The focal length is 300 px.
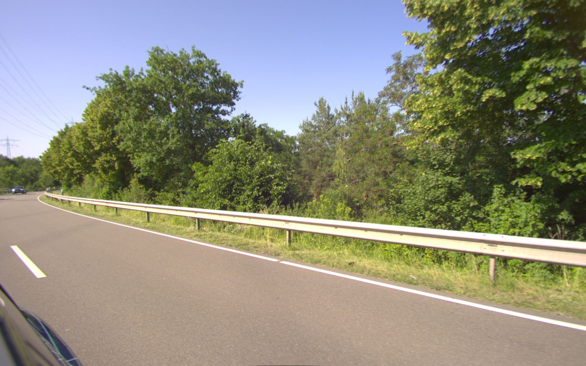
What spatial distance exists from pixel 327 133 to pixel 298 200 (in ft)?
56.6

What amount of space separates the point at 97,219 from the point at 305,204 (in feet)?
32.7

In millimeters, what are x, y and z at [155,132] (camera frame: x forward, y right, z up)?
(16271, -7089, 2593)

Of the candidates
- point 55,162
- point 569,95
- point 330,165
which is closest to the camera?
point 569,95

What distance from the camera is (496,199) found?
7.25 m

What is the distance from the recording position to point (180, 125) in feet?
57.5

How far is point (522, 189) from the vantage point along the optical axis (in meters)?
7.24

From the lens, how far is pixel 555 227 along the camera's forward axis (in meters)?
6.73

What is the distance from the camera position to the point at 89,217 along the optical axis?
50.8ft

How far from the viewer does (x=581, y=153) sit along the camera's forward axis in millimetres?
5921

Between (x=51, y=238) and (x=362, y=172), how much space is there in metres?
20.9

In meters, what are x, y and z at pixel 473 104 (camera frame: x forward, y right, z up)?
(6.20, 3.77, 1.54)

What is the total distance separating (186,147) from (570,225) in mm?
15962

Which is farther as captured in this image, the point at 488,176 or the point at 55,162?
the point at 55,162

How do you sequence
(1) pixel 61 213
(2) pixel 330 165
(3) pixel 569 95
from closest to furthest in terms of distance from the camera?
(3) pixel 569 95 < (1) pixel 61 213 < (2) pixel 330 165

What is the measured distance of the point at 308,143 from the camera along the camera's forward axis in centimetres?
3164

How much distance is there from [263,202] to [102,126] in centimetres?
1679

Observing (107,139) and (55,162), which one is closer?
(107,139)

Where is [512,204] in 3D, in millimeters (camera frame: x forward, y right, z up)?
(7115, 5247, -510)

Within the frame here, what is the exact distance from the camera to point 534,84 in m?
5.32

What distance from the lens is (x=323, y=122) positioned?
32.8 meters

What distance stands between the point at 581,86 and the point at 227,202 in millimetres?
11325

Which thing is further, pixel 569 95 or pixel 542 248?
pixel 569 95
